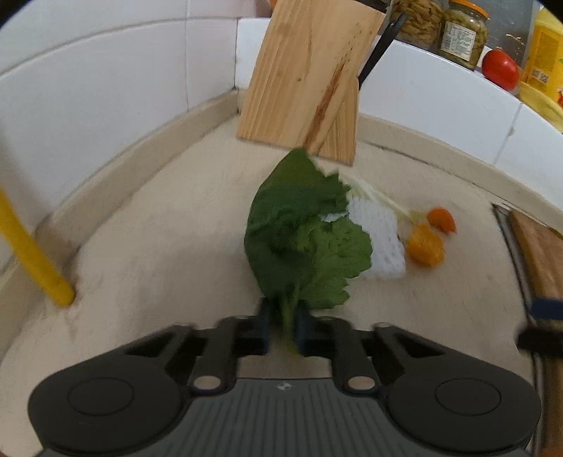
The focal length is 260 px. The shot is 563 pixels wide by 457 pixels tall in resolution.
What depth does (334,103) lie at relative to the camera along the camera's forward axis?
0.863 feet

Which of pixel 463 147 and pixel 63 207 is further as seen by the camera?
pixel 463 147

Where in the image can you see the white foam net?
(375, 239)

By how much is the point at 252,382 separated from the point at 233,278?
0.125 meters

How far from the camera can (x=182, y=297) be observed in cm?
16.7

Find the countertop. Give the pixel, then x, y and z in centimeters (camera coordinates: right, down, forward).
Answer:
[158,246], at (-9.9, 1.4, 19.5)

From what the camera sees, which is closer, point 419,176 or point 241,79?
point 419,176

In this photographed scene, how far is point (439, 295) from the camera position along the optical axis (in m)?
0.183

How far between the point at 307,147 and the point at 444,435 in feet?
1.015

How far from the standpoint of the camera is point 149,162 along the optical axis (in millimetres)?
252

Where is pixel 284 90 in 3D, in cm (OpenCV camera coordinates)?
(0.3, -15.7, 26.9)

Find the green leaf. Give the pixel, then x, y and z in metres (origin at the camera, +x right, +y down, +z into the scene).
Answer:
[303, 243], at (0.014, 0.009, 0.165)

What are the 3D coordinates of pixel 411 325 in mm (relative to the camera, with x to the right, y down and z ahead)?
(94, 69, 163)

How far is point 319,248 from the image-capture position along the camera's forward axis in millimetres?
162

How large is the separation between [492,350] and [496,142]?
0.318 meters

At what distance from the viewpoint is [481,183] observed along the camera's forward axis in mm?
326

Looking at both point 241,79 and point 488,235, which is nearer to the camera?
point 488,235

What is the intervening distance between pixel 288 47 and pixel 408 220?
221 millimetres

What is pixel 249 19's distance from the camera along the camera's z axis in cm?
30.3

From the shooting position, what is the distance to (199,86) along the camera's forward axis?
0.304 meters
